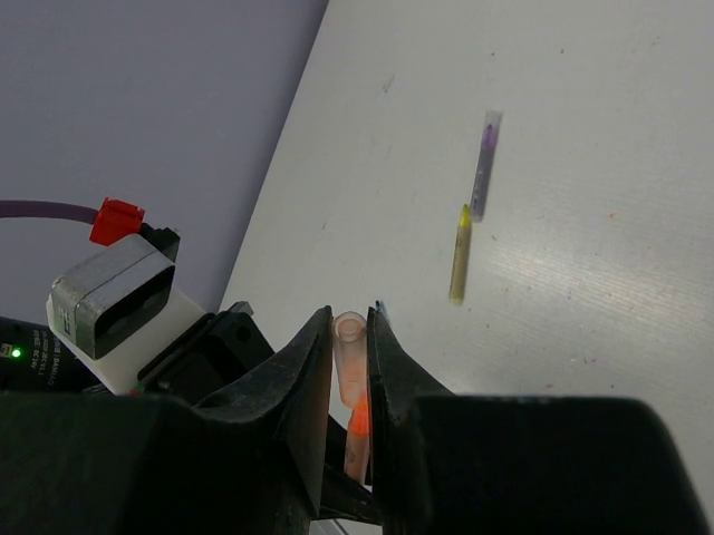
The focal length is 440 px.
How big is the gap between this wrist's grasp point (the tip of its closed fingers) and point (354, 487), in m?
0.102

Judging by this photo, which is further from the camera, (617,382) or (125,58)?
(125,58)

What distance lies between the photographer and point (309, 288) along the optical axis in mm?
629

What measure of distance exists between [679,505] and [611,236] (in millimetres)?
376

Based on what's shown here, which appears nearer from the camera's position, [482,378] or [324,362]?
[324,362]

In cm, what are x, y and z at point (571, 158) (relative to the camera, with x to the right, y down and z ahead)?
(18.7, -9.7, 39.7)

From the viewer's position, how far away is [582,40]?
415mm

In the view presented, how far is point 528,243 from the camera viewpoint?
16.09 inches

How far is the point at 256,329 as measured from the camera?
227 mm

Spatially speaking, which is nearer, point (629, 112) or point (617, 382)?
point (617, 382)

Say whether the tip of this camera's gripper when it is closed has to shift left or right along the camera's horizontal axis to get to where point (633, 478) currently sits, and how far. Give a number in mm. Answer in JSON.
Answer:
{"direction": "right", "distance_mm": 24}

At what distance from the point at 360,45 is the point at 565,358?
55.2 centimetres

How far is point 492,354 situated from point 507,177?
0.176 m

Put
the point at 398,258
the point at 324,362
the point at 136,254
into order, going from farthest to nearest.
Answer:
1. the point at 398,258
2. the point at 136,254
3. the point at 324,362

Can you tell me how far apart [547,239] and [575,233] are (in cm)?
2.5

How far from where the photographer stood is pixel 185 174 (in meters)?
0.734

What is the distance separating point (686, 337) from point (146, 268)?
346 mm

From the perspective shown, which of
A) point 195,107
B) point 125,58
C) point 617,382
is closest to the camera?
point 617,382

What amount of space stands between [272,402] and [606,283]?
35.0 centimetres

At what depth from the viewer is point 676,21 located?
359 mm

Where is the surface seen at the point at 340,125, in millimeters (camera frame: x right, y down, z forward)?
(-38, -212, 666)

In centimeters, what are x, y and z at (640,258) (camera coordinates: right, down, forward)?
(21.4, -0.5, 33.9)

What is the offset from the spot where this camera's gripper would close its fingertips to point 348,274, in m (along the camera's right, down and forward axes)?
(-0.018, -0.006, 0.427)

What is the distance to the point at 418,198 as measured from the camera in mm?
519

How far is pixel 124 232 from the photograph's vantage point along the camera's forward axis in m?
0.200

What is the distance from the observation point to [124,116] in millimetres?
657

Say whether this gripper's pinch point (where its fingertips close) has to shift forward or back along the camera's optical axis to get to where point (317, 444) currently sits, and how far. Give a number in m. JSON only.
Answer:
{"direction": "back", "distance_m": 0.048}
